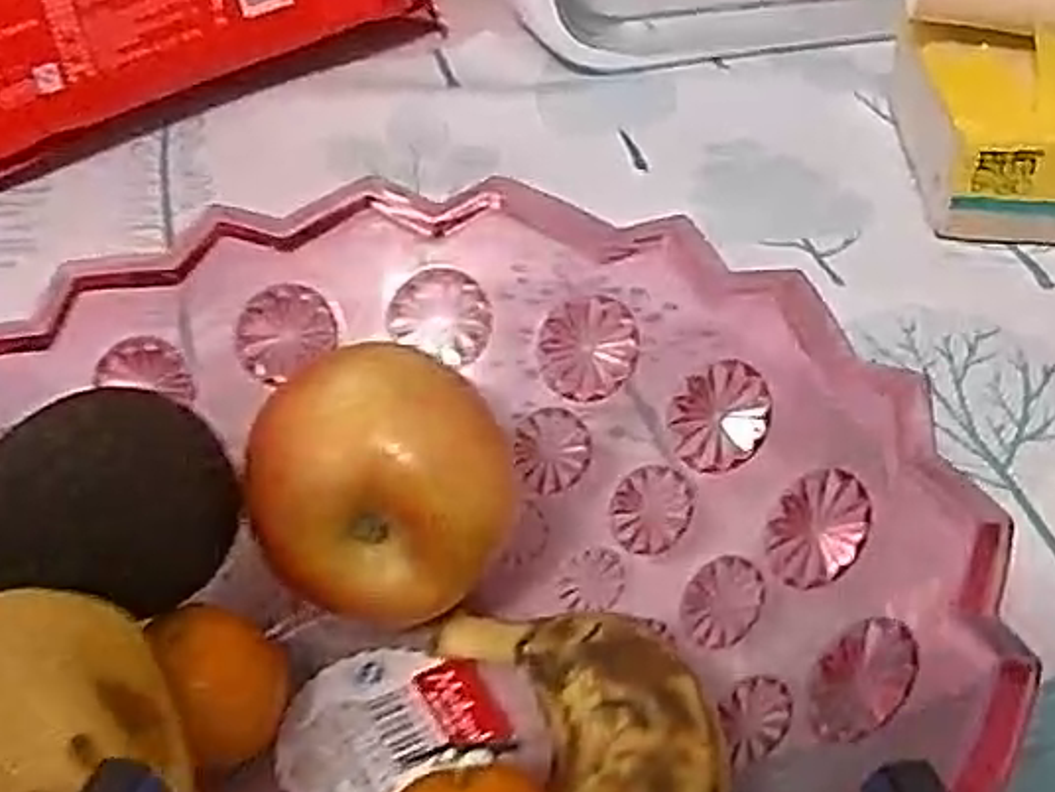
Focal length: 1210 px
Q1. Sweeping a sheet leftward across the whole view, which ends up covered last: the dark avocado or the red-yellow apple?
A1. The dark avocado.

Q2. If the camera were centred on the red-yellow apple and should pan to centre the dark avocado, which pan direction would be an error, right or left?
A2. Right.

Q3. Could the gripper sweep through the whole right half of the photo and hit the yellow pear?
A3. No.

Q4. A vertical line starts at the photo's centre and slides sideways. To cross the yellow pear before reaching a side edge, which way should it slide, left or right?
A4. Left.

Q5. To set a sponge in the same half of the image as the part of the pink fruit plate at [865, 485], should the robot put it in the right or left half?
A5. Right.

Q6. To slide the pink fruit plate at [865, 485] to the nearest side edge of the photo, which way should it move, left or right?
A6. Right.

